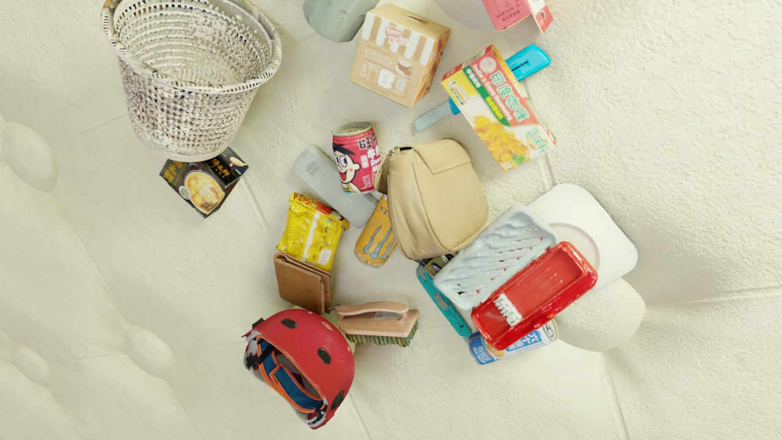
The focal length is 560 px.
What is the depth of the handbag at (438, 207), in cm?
73.8
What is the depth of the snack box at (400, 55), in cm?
72.7
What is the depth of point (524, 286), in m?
0.774
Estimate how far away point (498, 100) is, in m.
0.712
